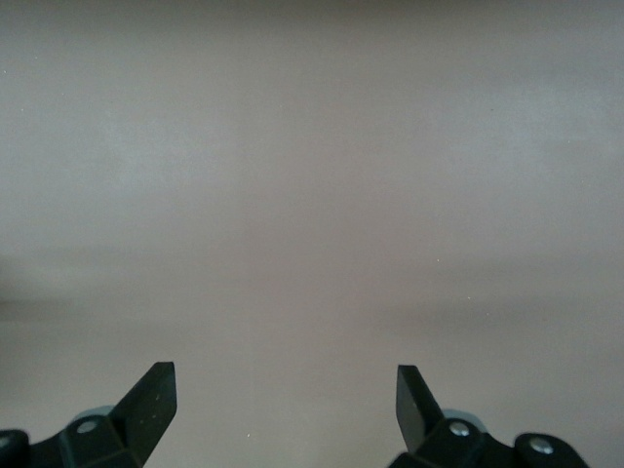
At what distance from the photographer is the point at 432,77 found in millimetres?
559

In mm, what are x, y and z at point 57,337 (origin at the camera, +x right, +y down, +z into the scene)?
(-421, 167, 611)

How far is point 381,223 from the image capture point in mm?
585

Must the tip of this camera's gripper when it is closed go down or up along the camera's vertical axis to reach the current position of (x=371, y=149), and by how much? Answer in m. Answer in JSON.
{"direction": "up", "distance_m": 0.190}

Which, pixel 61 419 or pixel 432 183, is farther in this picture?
pixel 61 419

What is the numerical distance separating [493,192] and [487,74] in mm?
176

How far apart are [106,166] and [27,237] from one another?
174 mm

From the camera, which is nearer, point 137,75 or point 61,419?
point 137,75

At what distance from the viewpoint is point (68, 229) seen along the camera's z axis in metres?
0.590

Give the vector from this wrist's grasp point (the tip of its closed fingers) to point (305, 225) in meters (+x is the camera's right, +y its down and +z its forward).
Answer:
(-0.003, -0.075, 0.422)

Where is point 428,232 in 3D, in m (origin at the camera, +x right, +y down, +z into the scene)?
(0.177, -0.005, 0.585)

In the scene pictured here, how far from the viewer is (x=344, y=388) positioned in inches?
24.19

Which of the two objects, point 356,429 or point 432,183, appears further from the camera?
point 356,429

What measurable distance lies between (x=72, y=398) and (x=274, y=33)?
669 mm

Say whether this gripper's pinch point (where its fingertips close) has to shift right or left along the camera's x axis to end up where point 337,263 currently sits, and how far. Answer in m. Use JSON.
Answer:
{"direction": "right", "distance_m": 0.047}

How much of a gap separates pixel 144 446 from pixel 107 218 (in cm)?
54.4

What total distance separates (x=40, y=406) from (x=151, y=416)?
0.676 m

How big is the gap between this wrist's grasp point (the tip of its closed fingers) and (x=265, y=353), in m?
0.470

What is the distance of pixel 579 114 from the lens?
0.563m

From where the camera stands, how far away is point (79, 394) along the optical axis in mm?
621

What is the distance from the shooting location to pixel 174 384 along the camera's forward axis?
0.530 feet

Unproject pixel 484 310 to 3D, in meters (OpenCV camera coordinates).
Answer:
(0.270, 0.119, 0.598)

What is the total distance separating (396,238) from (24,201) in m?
0.585

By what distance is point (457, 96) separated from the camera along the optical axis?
22.13 inches

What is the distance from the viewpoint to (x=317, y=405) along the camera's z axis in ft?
2.029
